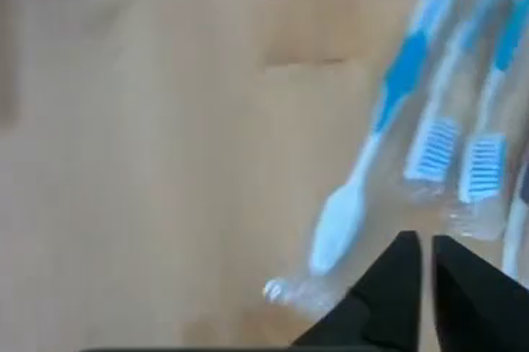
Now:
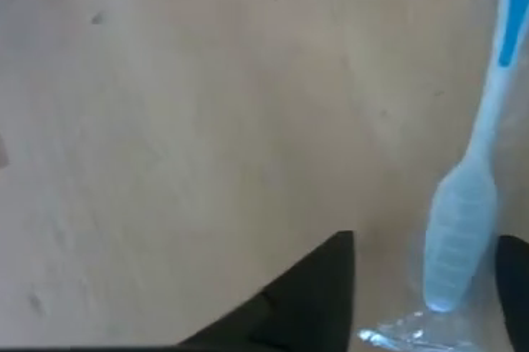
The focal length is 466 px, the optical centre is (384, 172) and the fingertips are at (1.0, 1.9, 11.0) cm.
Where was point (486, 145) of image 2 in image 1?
[362, 177]
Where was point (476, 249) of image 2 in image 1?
[344, 238]
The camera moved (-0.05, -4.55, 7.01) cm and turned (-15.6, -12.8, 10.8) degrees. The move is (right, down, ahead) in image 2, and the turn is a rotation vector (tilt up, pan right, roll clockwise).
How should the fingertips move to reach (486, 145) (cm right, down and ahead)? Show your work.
Same point in image 1: (362, 177)
Lens distortion: small
Corrected for the turn = (362, 177) rotated by (15.6, 12.8, -10.8) degrees = (457, 41)
Disparity in y = 41 - 145 = -104 px
Pixels from centre = 41 - 172 = -131 px
Depth = (focal length * move down - pixels from centre * move ahead) / disparity = (466 * (-4.55) - (-131) * 7.01) / (-104) = (-2120.3 - (-918.31)) / (-104) = -1201.99 / (-104) = 11.6 cm
Right of the camera = (x - centre x) * depth / focal length = (486 - 384) * 11.6 / 466 = 2.5 cm
Down from the camera = (y - centre y) * depth / focal length = (145 - 172) * 11.6 / 466 = -0.7 cm
From the fingertips = (right, down, depth) - fingertips = (2.5, -0.7, 11.6) - (1.0, 1.9, 11.0) = (1.5, -2.6, 0.6) cm
Between the fingers? no
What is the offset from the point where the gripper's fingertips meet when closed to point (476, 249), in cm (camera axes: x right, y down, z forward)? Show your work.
Same point in image 1: (344, 238)
Lens distortion: small
Corrected for the turn = (344, 238) rotated by (15.6, 12.8, -10.8) degrees = (450, 107)
Disparity in y = 107 - 249 = -142 px
Pixels from centre = 107 - 172 = -65 px
Depth = (focal length * move down - pixels from centre * move ahead) / disparity = (466 * (-4.55) - (-65) * 7.01) / (-142) = (-2120.3 - (-455.65)) / (-142) = -1664.65 / (-142) = 11.7 cm
Right of the camera = (x - centre x) * depth / focal length = (476 - 384) * 11.7 / 466 = 2.3 cm
Down from the camera = (y - centre y) * depth / focal length = (249 - 172) * 11.7 / 466 = 1.9 cm
From the fingertips = (right, down, depth) - fingertips = (2.3, 1.9, 11.7) - (1.0, 1.9, 11.0) = (1.3, 0.0, 0.7) cm
Between the fingers? maybe
